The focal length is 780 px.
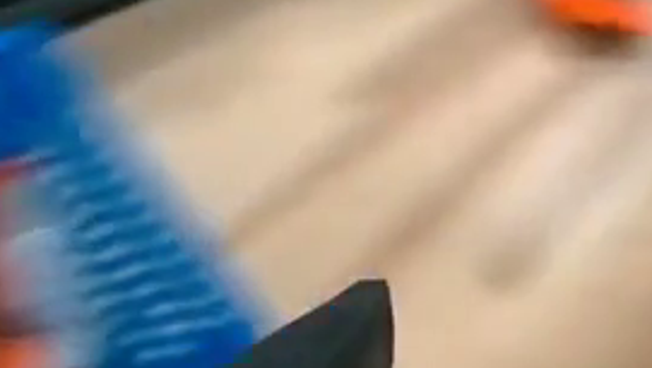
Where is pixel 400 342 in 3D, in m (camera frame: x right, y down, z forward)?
(0.029, 0.061, 0.301)

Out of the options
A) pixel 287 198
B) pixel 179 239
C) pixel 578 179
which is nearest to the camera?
pixel 179 239

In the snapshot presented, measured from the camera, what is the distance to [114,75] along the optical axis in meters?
0.296

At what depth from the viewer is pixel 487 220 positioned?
340 millimetres

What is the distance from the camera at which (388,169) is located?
0.329m

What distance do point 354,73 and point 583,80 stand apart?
13.8 cm

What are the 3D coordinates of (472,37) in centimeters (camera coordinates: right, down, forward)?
(7.2, -7.2, 37.9)

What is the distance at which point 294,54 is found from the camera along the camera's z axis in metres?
0.331

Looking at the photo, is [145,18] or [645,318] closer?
[145,18]

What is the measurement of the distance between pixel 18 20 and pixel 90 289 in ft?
0.311

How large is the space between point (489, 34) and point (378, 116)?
0.088 meters

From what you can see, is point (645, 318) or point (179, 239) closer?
point (179, 239)

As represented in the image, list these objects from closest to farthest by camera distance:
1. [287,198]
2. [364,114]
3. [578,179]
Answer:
[287,198], [364,114], [578,179]

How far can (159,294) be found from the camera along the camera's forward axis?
23.4cm

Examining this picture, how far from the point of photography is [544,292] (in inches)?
13.34

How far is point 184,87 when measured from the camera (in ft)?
1.002

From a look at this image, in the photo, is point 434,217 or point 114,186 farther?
point 434,217

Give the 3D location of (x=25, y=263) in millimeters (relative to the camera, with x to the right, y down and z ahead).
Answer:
(-80, 22, 237)

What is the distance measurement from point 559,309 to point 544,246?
0.097 ft

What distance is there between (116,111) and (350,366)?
224 millimetres

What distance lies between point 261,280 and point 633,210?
8.04 inches

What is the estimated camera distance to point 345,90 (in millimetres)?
335

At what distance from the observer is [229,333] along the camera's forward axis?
22.4 centimetres
